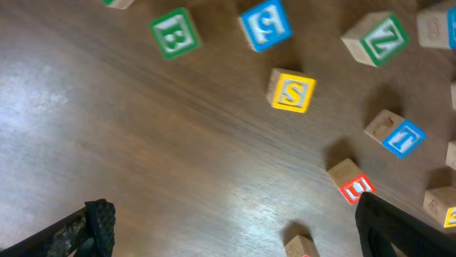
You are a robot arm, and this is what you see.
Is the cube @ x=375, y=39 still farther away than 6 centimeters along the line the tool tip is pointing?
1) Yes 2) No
1
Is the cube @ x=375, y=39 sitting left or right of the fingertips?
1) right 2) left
1
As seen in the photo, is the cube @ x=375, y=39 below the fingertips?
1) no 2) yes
1
